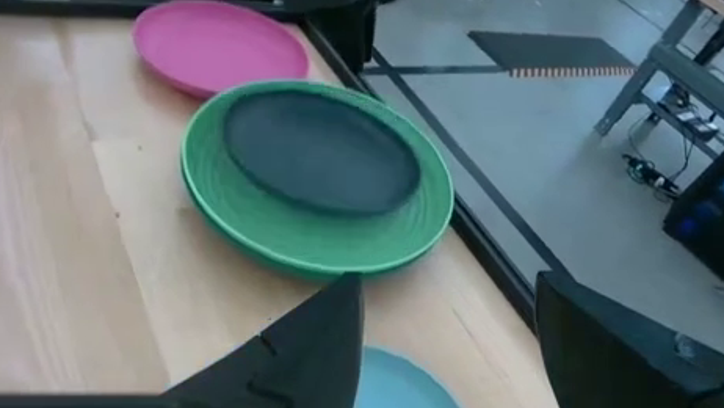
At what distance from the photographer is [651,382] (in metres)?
0.063

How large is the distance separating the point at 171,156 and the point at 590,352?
1.527 ft

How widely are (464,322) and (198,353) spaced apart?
0.224m

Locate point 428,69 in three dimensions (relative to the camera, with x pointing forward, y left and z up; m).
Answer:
(2.614, -0.348, 0.695)

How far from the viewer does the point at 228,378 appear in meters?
0.063

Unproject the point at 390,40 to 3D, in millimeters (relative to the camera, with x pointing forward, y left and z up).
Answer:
(2678, -156, 867)

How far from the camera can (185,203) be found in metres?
0.453

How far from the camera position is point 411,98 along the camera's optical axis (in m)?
2.384

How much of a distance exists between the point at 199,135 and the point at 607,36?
4.063 metres

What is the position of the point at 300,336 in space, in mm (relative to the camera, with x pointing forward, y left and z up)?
(75, 9, -19)

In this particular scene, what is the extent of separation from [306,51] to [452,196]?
291 millimetres

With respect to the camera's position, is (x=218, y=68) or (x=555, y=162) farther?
(x=555, y=162)

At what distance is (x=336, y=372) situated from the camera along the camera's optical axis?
8.0 centimetres

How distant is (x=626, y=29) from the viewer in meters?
4.047

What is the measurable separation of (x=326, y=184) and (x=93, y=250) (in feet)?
0.646

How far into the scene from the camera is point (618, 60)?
3.484 meters

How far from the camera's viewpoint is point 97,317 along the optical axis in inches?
14.23

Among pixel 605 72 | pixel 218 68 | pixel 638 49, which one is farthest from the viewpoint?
pixel 638 49

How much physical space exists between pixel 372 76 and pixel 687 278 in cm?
164.8

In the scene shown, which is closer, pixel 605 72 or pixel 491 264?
pixel 491 264

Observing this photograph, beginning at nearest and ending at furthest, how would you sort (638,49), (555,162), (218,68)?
1. (218,68)
2. (555,162)
3. (638,49)

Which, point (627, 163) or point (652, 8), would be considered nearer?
point (627, 163)

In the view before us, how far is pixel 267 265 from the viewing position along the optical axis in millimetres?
431
